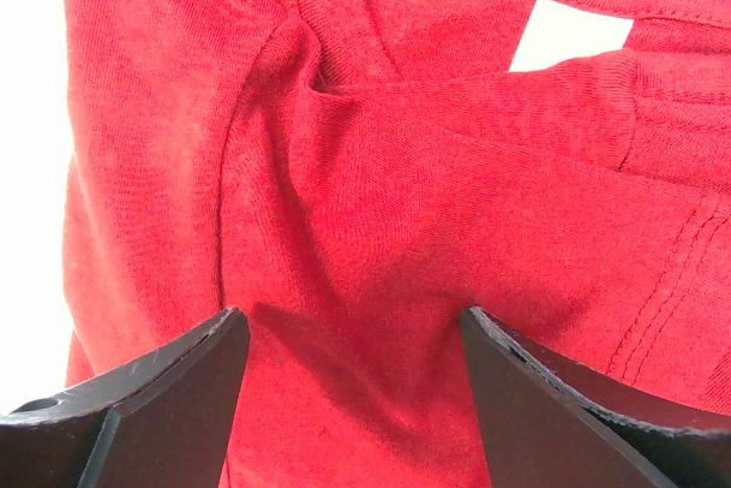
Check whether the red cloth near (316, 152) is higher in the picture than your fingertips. Yes.
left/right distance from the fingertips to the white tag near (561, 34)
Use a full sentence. The lateral offset of the white tag near (561, 34) from the gripper fingertips is 2.2 inches right.
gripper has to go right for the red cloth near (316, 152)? No.
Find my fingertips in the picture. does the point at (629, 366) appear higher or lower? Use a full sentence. The point at (629, 366) is lower in the picture.
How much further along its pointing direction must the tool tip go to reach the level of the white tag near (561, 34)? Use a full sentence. The forward offset of the white tag near (561, 34) from the gripper's fingertips along the tool axis is 1.8 inches.
